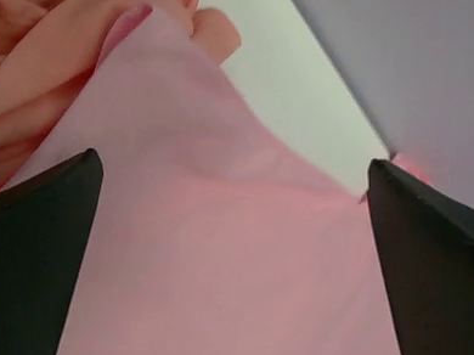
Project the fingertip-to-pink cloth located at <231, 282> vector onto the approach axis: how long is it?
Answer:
about 0.045 meters
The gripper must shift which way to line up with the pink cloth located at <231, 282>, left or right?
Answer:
left
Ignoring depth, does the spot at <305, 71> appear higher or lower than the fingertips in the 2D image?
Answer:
higher
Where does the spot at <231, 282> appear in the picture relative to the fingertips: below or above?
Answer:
below
